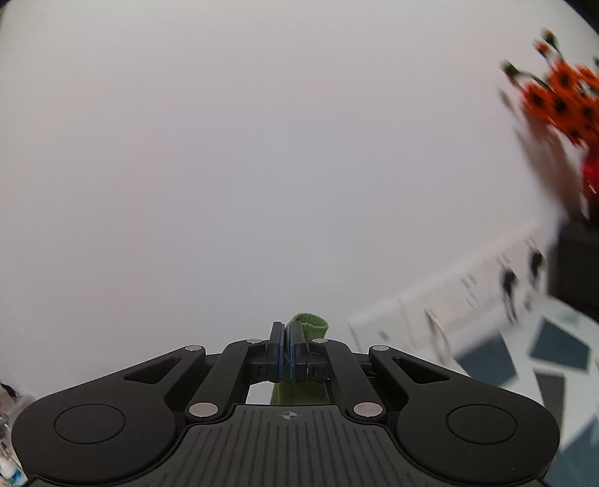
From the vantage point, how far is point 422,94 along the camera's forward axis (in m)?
0.32

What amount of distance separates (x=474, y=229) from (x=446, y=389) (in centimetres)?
42.1

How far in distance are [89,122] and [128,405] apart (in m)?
0.46

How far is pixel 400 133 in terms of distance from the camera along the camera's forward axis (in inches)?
13.65

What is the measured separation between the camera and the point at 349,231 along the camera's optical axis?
1.271 feet

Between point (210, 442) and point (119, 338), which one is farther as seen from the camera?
point (119, 338)

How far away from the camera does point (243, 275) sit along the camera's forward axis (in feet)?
1.34

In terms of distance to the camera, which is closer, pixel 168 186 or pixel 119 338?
pixel 168 186

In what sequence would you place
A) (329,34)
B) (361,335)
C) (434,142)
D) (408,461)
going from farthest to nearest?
(361,335)
(434,142)
(329,34)
(408,461)

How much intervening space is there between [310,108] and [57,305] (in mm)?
574

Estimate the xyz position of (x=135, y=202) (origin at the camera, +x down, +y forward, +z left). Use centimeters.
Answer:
(-9.3, 37.8, 22.5)

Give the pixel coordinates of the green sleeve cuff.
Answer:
(309,326)

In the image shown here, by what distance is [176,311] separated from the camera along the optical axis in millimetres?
427

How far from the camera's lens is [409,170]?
14.24 inches

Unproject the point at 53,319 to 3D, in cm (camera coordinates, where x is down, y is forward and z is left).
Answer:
(11.5, 43.7, 48.3)

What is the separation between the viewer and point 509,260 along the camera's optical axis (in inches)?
15.25

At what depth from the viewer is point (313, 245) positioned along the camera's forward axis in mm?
394

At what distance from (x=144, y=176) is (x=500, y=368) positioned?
62.7 centimetres

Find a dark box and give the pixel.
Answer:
(577, 266)
